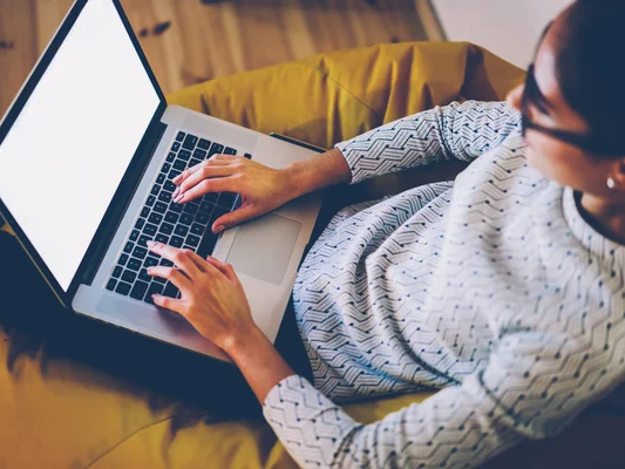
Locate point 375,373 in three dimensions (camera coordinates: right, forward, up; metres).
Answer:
(0.10, 0.89, -0.21)

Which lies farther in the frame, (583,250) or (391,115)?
(391,115)

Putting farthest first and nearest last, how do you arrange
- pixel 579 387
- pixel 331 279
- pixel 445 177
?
1. pixel 445 177
2. pixel 331 279
3. pixel 579 387

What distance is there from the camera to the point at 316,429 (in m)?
0.75

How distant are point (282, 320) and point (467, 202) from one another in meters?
0.36

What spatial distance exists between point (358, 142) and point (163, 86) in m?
0.87

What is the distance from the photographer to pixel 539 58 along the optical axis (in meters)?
0.61

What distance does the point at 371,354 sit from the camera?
872 millimetres

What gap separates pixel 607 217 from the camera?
0.67 metres

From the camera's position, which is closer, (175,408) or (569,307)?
(569,307)

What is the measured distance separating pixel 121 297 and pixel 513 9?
1243 mm

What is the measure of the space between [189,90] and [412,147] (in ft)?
1.59

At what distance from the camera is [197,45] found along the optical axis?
1801 millimetres

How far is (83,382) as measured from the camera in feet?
3.07

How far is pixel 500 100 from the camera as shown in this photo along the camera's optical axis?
121 cm

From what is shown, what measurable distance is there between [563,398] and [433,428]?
5.9 inches

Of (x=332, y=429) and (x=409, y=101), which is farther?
(x=409, y=101)

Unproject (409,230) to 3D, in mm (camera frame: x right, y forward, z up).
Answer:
(149, 900, 6)

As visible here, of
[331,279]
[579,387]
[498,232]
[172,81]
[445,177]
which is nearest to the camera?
[579,387]

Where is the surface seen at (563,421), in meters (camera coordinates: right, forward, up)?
(0.30, 0.71, -0.23)

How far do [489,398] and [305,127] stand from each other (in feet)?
2.37

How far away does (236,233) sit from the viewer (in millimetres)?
982

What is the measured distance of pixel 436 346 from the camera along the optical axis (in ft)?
2.61
